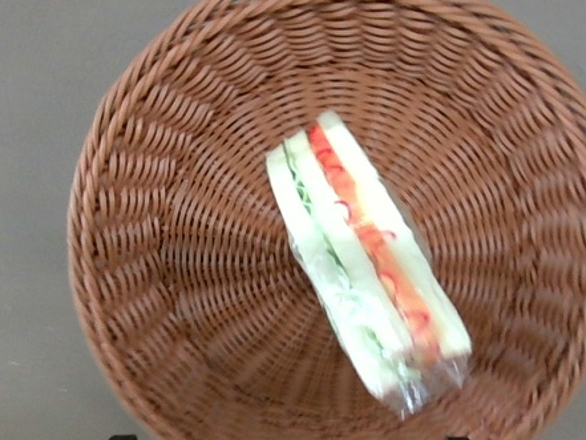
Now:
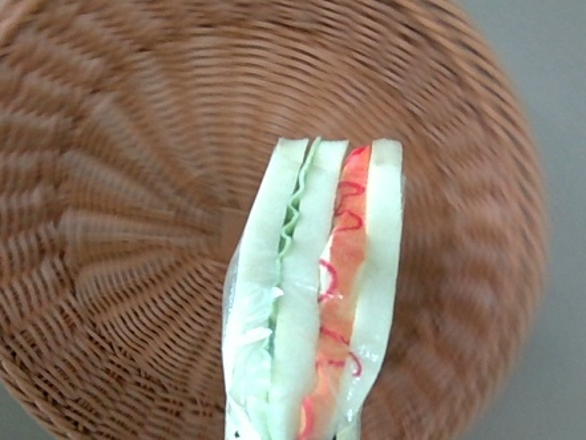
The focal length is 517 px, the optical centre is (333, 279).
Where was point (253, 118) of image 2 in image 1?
hidden
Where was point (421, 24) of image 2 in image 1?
[435, 12]
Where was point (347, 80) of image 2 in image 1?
[377, 88]
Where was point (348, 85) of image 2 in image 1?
[380, 92]
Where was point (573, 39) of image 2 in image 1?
out of view
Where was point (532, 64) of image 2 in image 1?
[524, 11]
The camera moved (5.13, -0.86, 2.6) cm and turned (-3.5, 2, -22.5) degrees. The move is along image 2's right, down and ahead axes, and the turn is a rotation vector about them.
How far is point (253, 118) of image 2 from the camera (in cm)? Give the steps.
In image 1: hidden, so can't triangulate
Estimated depth: about 27.3 cm
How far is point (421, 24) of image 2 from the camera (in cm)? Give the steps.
In image 1: (435, 12)
Lens distortion: small
With the camera's turn undone = (435, 12) rotated by (3.5, -2, 22.5) degrees = (522, 32)
Parallax in x = 522 - 421 = 101 px
Pixels from centre = 522 - 333 = 189 px
Depth = (focal length * move right - pixels from centre * move ahead) / parallax = (517 * 5.13 - 189 * 2.6) / 101 = (2652.21 - 491.4) / 101 = 2160.81 / 101 = 21.4 cm
